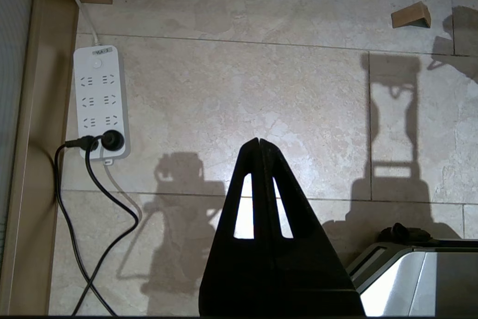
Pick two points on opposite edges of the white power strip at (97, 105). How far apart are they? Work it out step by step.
Physical size ≈ 9.4 cm
Opposite edges: (76, 107), (126, 103)
Apparent size = √((126 − 76)² + (107 − 103)²) = 50 px
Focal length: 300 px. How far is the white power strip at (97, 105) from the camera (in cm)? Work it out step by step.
Distance from the camera = focal length × physical size / apparent size = 300 × 9.4 / 50 = 56.4 cm
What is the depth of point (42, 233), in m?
0.552
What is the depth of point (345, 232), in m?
0.617
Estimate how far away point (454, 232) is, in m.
0.628
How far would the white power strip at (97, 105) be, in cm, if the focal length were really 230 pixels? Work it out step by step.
Distance from the camera = focal length × physical size / apparent size = 230 × 9.4 / 50 = 43.2 cm
